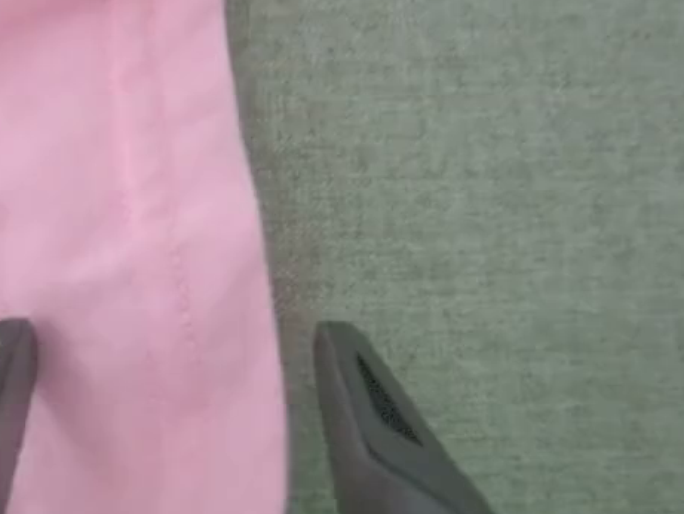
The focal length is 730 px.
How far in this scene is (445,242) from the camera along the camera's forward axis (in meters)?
0.122

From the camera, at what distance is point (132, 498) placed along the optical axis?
0.102 meters

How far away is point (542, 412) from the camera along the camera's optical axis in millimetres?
119

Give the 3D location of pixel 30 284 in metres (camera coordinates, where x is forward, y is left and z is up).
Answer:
(0.106, 0.047, -0.004)

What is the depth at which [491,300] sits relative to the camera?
0.398 ft

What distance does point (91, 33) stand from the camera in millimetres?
113

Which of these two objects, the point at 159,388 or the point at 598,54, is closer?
the point at 159,388

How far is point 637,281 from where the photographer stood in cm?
12.6

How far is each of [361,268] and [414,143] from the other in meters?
0.023

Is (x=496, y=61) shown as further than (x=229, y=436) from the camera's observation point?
Yes

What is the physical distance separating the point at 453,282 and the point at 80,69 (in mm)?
69

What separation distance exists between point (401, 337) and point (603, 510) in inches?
1.47

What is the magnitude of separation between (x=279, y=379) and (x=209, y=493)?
18 mm

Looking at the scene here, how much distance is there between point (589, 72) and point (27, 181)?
0.095 metres

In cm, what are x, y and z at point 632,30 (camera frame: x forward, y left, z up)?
(13.8, -4.8, 3.9)

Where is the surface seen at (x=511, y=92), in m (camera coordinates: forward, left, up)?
(0.131, -0.027, 0.027)

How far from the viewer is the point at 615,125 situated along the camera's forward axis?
13.2 centimetres

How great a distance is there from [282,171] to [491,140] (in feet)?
0.113

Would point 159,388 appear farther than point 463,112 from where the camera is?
No

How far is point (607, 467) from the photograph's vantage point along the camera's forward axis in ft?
0.389

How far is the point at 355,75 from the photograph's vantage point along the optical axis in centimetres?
12.8
